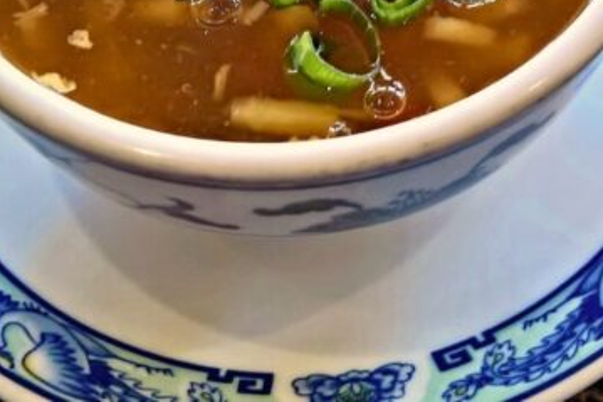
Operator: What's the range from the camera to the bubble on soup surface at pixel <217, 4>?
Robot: Approximately 265 mm.
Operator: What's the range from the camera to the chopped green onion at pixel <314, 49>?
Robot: Approximately 256 mm.
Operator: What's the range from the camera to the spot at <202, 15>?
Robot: Approximately 264 mm.
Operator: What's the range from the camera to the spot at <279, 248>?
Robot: Approximately 266 mm.
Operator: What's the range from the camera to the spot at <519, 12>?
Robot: Approximately 260 mm.
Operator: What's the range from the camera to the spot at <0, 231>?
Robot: Approximately 270 mm.
